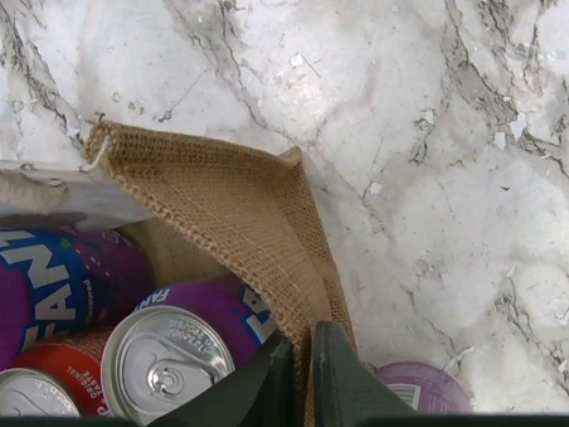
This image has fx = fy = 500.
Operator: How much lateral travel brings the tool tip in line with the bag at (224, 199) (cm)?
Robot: 2.7 cm to the left
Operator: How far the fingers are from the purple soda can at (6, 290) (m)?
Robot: 0.133 m
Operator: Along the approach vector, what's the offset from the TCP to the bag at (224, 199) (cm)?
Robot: 3.9 cm
